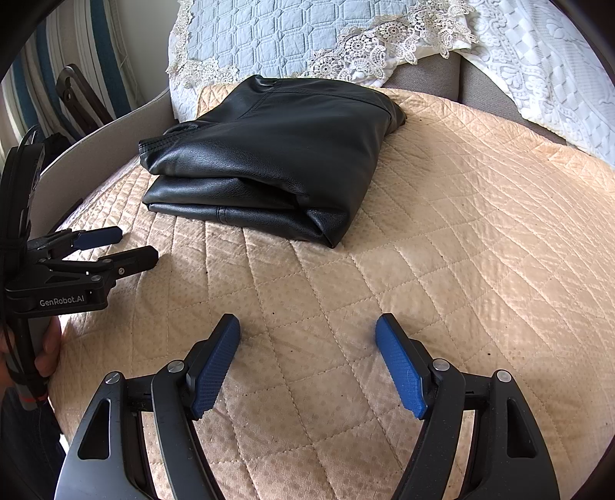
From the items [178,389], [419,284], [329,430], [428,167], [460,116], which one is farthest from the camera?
[460,116]

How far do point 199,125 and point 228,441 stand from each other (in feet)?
0.78

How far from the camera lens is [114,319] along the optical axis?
0.12 m

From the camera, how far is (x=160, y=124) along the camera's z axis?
1.664ft

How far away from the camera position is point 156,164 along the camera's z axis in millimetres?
167

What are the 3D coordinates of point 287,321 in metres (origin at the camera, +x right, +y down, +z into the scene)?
(-0.009, 0.032, 0.119)

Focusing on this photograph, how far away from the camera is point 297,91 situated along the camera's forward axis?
21.4 centimetres

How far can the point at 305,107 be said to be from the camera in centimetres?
19.1

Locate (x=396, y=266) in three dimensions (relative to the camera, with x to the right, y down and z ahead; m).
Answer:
(0.056, 0.005, 0.138)

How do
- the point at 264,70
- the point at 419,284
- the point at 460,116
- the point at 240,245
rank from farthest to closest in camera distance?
the point at 264,70, the point at 460,116, the point at 240,245, the point at 419,284

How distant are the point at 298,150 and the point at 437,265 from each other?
0.12 m

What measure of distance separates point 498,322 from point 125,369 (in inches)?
9.19

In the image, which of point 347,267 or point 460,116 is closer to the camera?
point 347,267

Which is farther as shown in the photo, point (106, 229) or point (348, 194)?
point (106, 229)

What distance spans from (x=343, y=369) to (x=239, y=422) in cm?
5.5

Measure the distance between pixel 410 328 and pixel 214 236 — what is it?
146 mm

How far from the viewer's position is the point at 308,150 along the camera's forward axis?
0.14 m

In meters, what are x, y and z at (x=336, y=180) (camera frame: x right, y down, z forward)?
(0.019, -0.047, 0.136)

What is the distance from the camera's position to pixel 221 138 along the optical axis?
148 mm

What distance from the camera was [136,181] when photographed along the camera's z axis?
0.28m

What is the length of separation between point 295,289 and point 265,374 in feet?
0.16

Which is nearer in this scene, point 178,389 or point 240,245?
point 178,389

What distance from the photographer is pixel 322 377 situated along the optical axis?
0.324ft
